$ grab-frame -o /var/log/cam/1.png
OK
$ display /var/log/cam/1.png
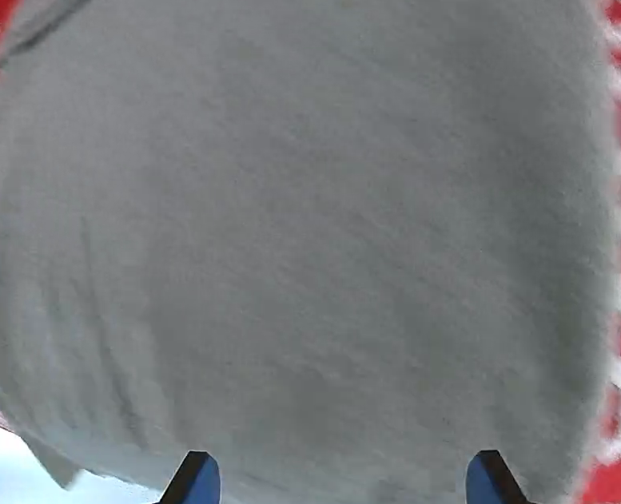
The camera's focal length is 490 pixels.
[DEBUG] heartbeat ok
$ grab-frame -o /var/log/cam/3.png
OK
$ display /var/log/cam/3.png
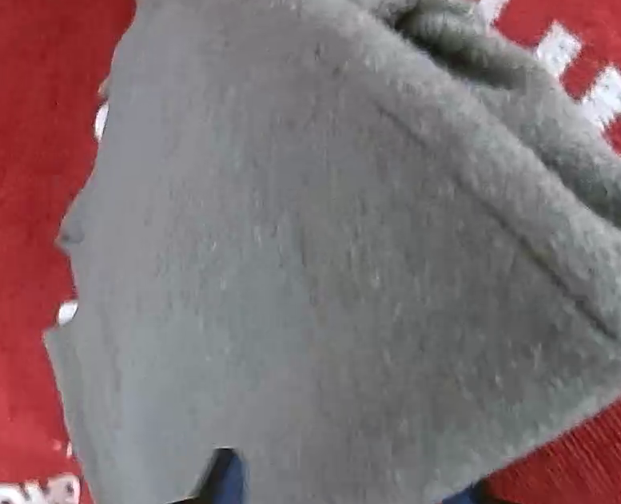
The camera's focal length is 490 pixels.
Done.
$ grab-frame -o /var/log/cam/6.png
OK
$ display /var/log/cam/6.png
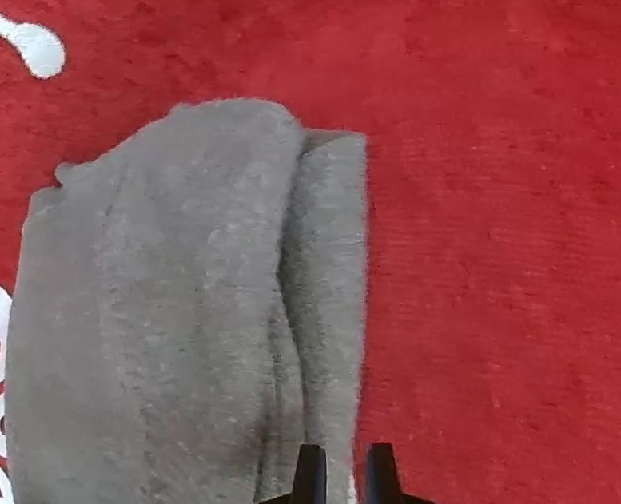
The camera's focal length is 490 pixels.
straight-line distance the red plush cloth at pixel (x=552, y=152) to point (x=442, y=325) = 7.1cm
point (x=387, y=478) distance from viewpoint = 9.3cm
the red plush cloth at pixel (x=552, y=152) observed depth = 15.1cm
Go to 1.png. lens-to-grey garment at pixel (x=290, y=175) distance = 16.6cm
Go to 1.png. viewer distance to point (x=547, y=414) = 12.5cm
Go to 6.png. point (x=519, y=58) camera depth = 16.1cm
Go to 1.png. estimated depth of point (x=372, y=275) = 15.3cm
